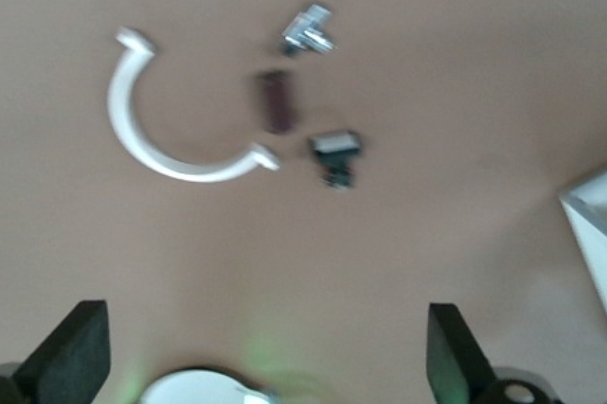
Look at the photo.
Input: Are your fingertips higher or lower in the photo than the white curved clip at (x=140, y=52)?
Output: lower
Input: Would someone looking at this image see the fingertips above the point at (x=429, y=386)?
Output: yes
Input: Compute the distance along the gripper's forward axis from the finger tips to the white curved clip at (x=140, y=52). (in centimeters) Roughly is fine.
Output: about 36cm
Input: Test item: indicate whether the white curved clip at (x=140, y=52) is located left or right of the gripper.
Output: left
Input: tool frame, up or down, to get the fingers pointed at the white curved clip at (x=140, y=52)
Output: up
